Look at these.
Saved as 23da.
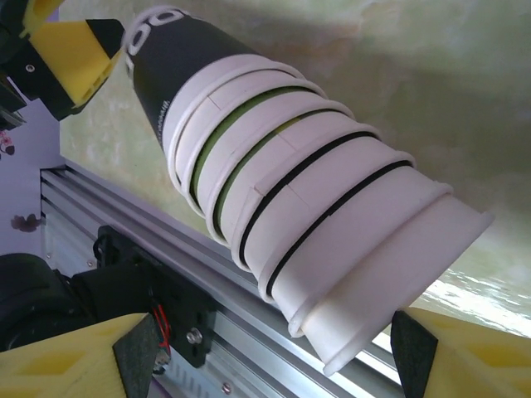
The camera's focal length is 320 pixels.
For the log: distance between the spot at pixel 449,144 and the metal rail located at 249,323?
18.9 cm
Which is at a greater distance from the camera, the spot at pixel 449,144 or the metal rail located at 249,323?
The metal rail located at 249,323
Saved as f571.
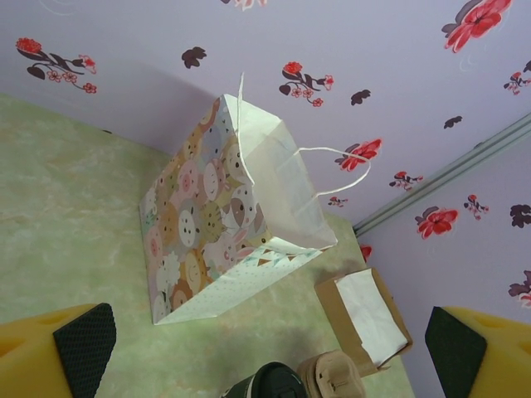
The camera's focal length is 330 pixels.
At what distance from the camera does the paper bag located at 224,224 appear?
37.2 cm
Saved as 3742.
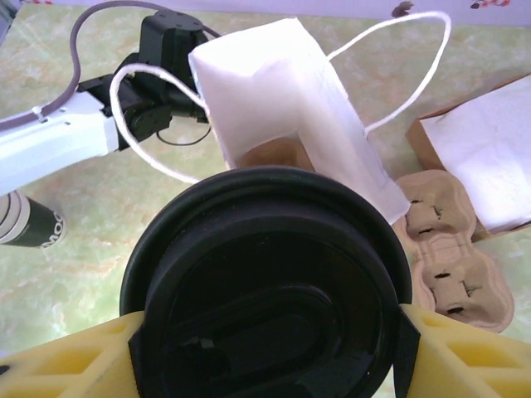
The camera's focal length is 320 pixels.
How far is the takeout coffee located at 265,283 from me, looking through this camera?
8.8 cm
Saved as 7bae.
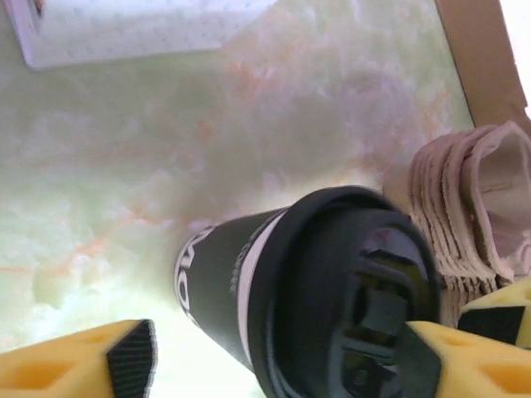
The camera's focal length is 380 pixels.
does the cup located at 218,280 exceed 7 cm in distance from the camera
Yep
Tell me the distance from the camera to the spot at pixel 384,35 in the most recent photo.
34.1 cm
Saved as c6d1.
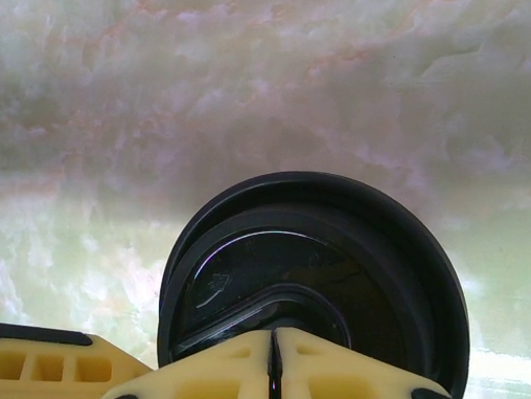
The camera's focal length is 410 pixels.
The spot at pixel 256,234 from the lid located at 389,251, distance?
3.7 cm
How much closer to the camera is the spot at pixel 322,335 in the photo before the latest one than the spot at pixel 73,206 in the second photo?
38.3 cm
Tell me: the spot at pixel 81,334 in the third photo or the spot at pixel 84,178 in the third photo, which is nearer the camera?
The spot at pixel 81,334 in the third photo
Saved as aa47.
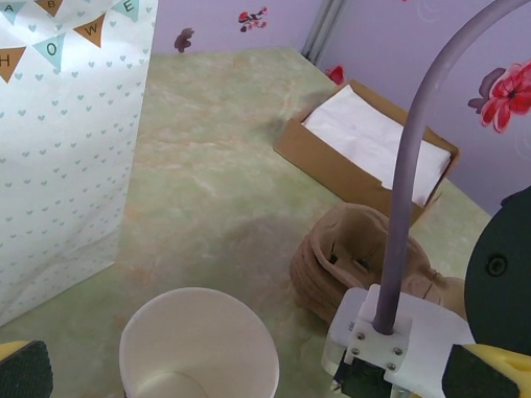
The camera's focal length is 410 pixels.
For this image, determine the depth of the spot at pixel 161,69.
61.9 cm
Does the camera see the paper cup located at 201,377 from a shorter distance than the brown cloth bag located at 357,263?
Yep
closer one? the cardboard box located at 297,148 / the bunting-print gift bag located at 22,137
The bunting-print gift bag
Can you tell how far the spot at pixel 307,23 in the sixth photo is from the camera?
82.5 cm
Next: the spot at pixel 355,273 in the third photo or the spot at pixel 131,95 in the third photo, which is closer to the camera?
The spot at pixel 355,273 in the third photo
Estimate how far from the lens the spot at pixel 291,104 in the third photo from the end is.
27.2 cm
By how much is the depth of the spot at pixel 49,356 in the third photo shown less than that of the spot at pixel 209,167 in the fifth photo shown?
18.2 cm
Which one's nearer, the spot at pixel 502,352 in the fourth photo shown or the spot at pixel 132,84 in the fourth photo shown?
The spot at pixel 502,352 in the fourth photo shown
